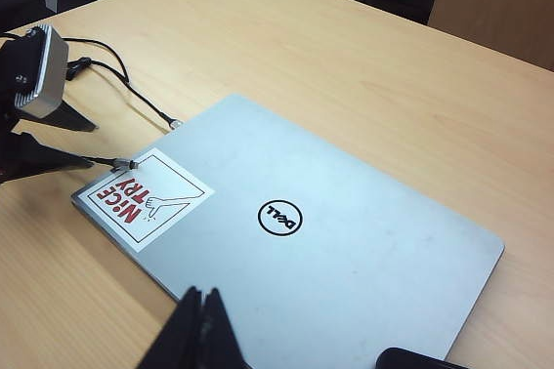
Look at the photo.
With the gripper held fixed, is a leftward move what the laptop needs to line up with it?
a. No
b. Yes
b
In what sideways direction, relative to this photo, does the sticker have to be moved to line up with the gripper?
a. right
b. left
a
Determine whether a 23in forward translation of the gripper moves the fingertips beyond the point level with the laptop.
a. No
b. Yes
b
